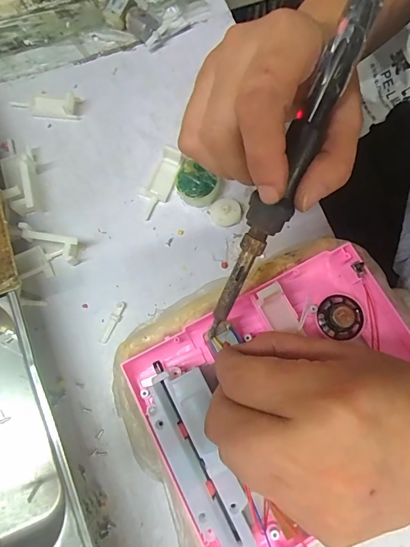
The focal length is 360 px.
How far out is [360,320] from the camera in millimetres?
227

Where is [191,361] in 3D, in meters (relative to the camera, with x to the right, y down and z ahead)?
(-0.008, 0.055, 0.226)

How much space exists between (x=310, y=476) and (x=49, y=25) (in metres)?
0.393

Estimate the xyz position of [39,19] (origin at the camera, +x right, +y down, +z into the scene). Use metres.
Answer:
(-0.144, -0.222, 0.319)

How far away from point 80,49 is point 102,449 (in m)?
0.330

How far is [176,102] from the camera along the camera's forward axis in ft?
1.022

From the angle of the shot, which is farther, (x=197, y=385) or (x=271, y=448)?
(x=197, y=385)

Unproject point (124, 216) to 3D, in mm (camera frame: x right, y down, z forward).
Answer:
(-63, -45, 285)

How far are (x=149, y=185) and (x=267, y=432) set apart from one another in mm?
209

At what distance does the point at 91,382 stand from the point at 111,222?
0.120 metres

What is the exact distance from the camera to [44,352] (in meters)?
0.259

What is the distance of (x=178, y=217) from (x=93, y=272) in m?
0.077

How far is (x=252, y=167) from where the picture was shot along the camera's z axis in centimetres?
16.0

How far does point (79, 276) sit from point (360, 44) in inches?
8.80

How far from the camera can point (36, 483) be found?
0.772ft

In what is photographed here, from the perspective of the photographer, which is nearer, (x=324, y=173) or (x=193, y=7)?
(x=324, y=173)

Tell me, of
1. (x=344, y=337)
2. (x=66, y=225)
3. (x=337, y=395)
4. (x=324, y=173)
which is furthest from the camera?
(x=66, y=225)

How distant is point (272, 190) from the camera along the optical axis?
0.166m

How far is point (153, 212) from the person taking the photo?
0.285 meters

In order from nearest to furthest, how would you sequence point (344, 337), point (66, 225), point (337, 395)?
point (337, 395), point (344, 337), point (66, 225)

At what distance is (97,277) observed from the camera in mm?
273

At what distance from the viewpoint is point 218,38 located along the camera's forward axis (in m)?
0.333

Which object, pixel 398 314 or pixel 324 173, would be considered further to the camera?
pixel 398 314
